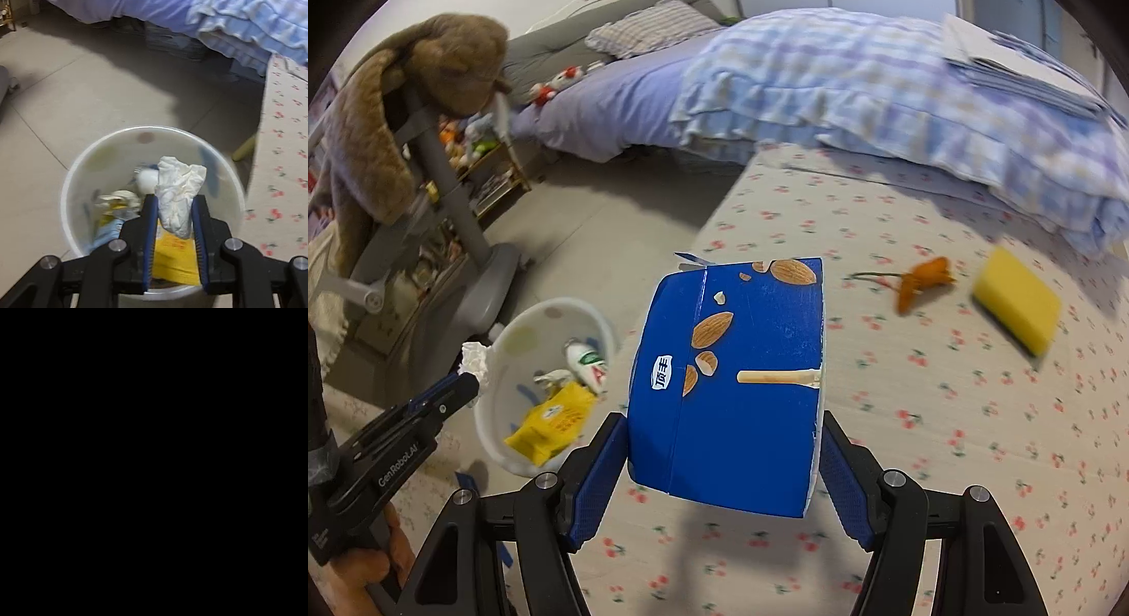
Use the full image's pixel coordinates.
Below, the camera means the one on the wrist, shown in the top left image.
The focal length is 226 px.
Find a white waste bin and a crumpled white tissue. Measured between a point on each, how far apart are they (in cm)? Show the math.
White waste bin: at (81, 172), depth ≈ 22.0 cm
Crumpled white tissue: at (180, 190), depth ≈ 12.5 cm
Offset across the image ≈ 10.0 cm
Depth offset = 22.0 − 12.5 = 9.5 cm
Total distance = √(offset across the image² + depth offset²) = √(10.0² + 9.5²) = 13.8 cm
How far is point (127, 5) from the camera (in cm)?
66.0
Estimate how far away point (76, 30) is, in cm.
102.2
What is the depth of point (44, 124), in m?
0.62
